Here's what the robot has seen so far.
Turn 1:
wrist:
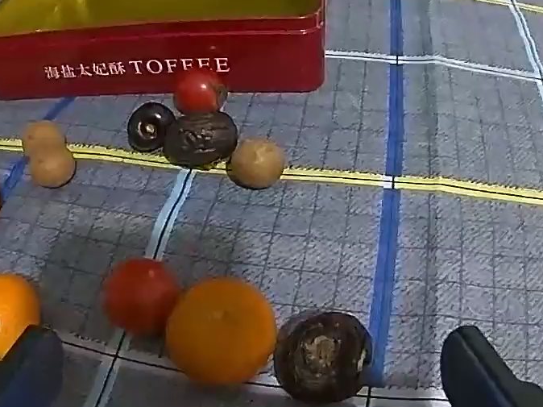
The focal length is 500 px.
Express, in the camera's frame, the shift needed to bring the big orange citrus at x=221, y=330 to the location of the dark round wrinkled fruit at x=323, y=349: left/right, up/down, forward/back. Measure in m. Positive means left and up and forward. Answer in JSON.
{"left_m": -0.037, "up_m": -0.007, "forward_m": 0.000}
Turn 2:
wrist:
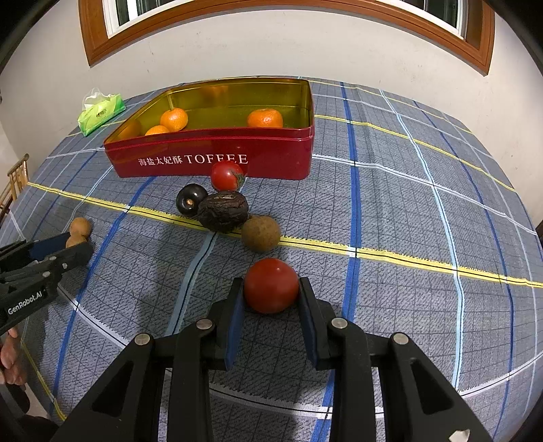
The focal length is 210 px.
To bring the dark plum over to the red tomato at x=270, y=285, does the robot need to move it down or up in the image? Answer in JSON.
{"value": "down"}
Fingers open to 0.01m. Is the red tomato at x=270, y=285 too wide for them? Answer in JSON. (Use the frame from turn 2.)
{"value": true}
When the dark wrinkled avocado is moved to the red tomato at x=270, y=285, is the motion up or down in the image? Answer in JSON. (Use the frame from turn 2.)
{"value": "down"}
